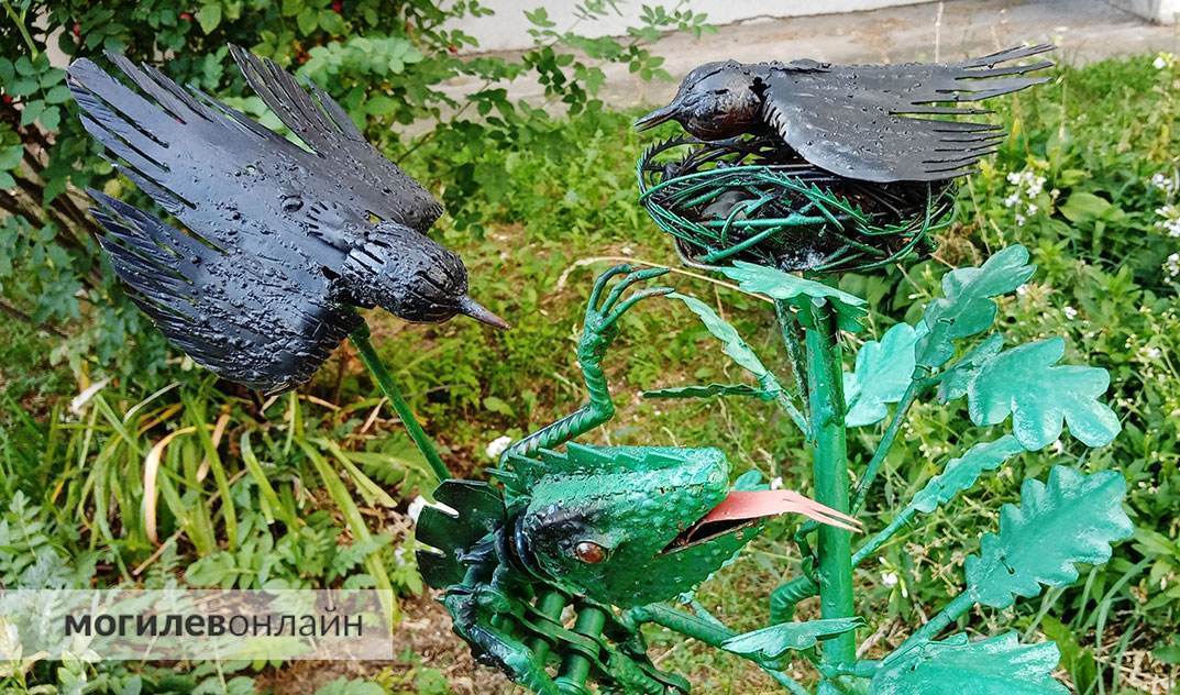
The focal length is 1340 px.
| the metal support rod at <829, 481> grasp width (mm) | 20 |
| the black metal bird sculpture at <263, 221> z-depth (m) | 0.789 |
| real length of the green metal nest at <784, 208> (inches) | 7.1 |
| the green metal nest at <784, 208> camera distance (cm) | 78.2 |
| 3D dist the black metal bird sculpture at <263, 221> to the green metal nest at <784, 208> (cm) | 30.6 |
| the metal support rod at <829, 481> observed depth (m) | 0.858 |
